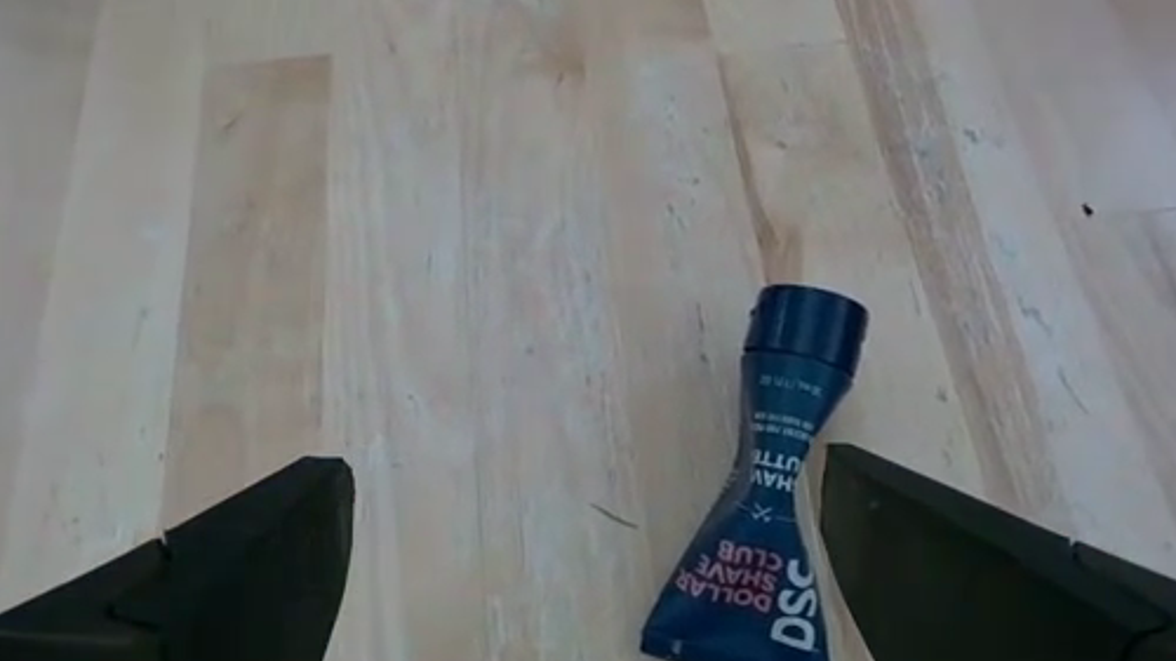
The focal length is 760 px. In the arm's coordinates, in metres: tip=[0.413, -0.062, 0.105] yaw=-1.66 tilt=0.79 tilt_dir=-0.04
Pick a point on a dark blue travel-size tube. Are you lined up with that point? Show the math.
Dark blue travel-size tube: at (735, 624)
Going straight down, the gripper lands at: (572, 581)
Gap right in the picture ≈ 0.039 m
Gap up in the picture ≈ -0.013 m
Picture right, in the arm's axes = (cos(yaw), sin(yaw)) = (cos(-1.66), sin(-1.66)) = (-0.089, -0.996)
Picture up, in the arm's axes = (-sin(yaw), cos(yaw)) = (0.996, -0.089)
Move = gap right × picture right + gap up × picture up = 0.039 × (-0.089, -0.996) + (-0.013) × (0.996, -0.089) = (-0.016, -0.038) m
Goal = tip + move = (0.413, -0.062) + (-0.016, -0.038) = (0.397, -0.100) m
Distance to move = √((-0.016)² + (-0.038)²) = 0.041 m
Lined up (within 0.02 m)? 0.041 ≥ 0.02, so no
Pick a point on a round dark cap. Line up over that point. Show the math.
Round dark cap: at (807, 321)
Going straight down, the gripper lands at: (572, 581)
Gap right in the picture ≈ 0.060 m
Gap up in the picture ≈ 0.057 m
Picture right, in the arm's axes = (cos(yaw), sin(yaw)) = (cos(-1.66), sin(-1.66)) = (-0.089, -0.996)
Picture up, in the arm's axes = (-sin(yaw), cos(yaw)) = (0.996, -0.089)
Move = gap right × picture right + gap up × picture up = 0.060 × (-0.089, -0.996) + 0.057 × (0.996, -0.089) = (0.051, -0.065) m
Goal = tip + move = (0.413, -0.062) + (0.051, -0.065) = (0.464, -0.127) m
Distance to move = √(0.051² + (-0.065)²) = 0.083 m
Lined up already (within 0.02 m)? 0.083 ≥ 0.02, so no
